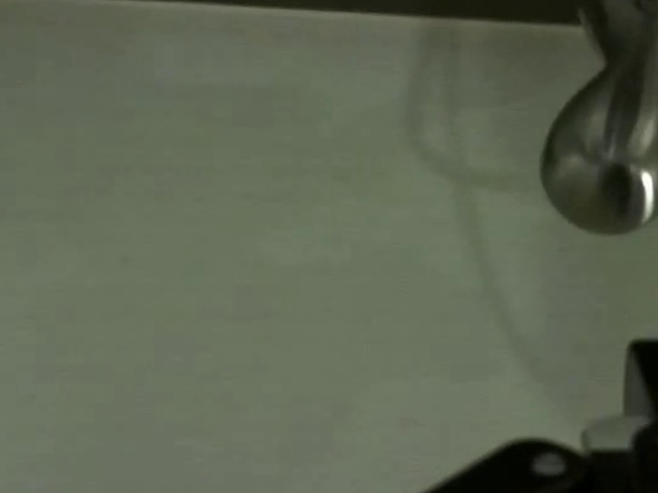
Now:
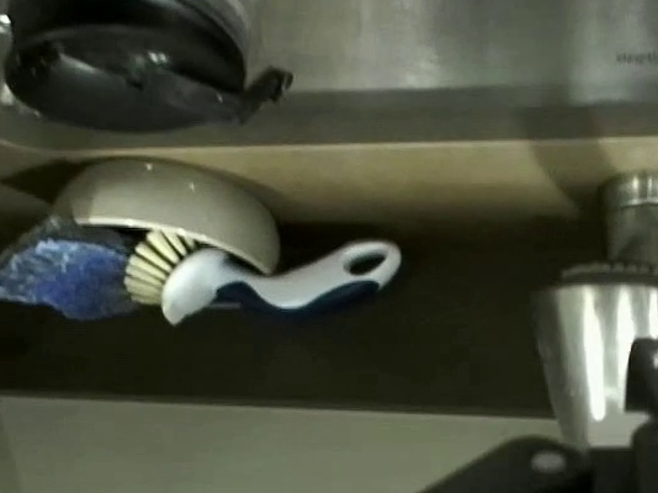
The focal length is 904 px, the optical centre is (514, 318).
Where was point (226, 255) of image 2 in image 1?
out of view
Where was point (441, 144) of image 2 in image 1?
out of view
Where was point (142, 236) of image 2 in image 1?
out of view
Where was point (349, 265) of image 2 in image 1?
out of view
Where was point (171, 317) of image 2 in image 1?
out of view
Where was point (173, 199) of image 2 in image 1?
out of view
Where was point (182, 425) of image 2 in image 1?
out of view
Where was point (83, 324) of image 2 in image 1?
out of view
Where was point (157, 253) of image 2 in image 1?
out of view
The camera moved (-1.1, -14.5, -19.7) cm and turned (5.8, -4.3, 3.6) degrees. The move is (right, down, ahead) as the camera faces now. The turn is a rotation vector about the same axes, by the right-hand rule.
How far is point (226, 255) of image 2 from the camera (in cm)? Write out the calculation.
In image 1: out of view, so can't triangulate
Depth ~ 53.0 cm
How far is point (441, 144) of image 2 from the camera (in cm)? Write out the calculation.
In image 1: out of view, so can't triangulate
Depth ~ 45.4 cm
